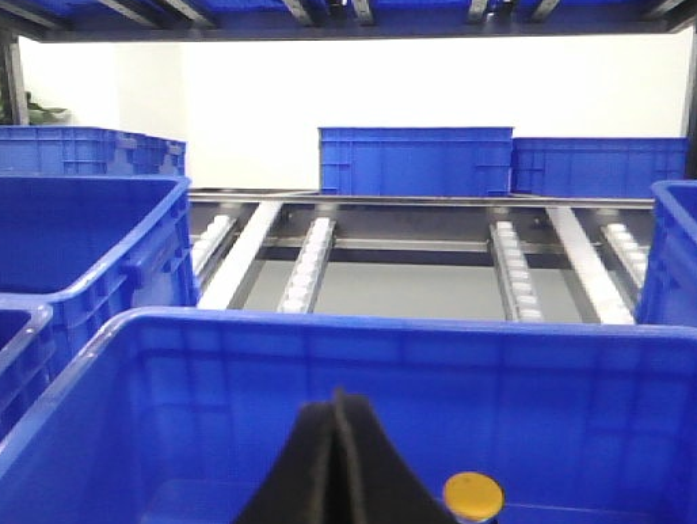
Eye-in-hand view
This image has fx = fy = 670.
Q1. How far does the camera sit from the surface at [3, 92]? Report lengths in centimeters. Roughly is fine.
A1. 214 centimeters

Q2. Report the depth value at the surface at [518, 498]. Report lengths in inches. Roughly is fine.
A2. 21 inches

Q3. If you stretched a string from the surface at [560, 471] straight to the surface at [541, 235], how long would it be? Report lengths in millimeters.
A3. 685 millimeters

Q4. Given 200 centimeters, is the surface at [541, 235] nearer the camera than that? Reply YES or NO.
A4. YES

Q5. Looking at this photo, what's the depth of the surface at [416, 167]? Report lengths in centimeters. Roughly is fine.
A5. 152 centimeters

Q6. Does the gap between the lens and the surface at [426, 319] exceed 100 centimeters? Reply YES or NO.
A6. NO

